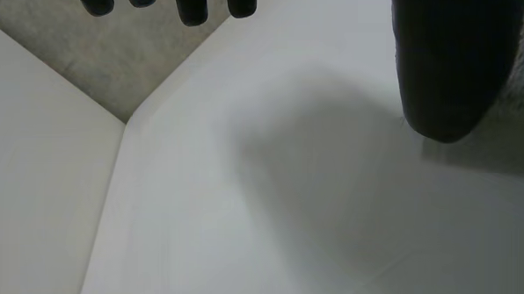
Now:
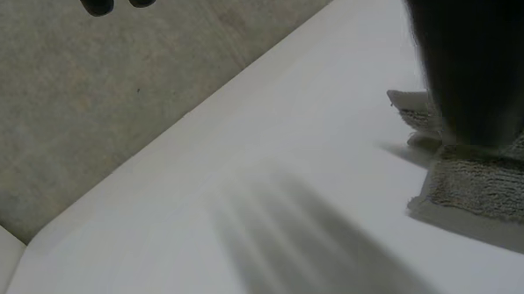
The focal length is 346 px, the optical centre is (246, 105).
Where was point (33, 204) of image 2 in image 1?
[126, 83]
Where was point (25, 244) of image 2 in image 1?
[125, 123]
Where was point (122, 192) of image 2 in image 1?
[220, 51]
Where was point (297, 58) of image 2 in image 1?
out of view
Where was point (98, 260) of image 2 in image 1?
[209, 109]
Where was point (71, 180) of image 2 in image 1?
[159, 55]
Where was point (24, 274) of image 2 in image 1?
[129, 143]
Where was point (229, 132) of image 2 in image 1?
out of view
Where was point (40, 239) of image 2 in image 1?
[138, 115]
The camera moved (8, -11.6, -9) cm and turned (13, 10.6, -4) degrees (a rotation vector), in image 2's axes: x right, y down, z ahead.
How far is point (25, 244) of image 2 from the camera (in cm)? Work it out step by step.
Match in image 1: (125, 123)
Lens distortion: small
Without the rotation = (125, 123) rotated by (-13, -10.6, 4) degrees = (37, 197)
Parallax in y = 197 - 244 = -47 px
Pixels from centre = 197 - 105 = 92 px
Depth = (focal length * move down - pixels from centre * move ahead) / parallax = (346 * (-11.6) - 92 * (-9)) / (-47) = (-4013.6 - (-828)) / (-47) = -3185.6 / (-47) = 67.8 cm
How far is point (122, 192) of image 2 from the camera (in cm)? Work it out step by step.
Match in image 1: (220, 51)
Lens distortion: small
Without the rotation = (220, 51) rotated by (-13, -10.6, 4) degrees = (156, 126)
Parallax in y = 126 - 192 = -66 px
Pixels from centre = 126 - 105 = 21 px
Depth = (focal length * move down - pixels from centre * move ahead) / parallax = (346 * (-11.6) - 21 * (-9)) / (-66) = (-4013.6 - (-189)) / (-66) = -3824.6 / (-66) = 57.9 cm
